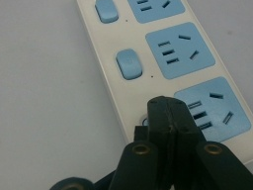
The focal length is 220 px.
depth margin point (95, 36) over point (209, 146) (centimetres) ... 6.4
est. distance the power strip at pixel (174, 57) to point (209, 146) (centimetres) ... 6.9
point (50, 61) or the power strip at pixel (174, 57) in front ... power strip at pixel (174, 57)
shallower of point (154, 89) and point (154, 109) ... point (154, 109)
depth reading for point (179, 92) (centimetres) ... 11.9
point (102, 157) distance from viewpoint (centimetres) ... 13.4
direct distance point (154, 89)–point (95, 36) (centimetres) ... 5.0
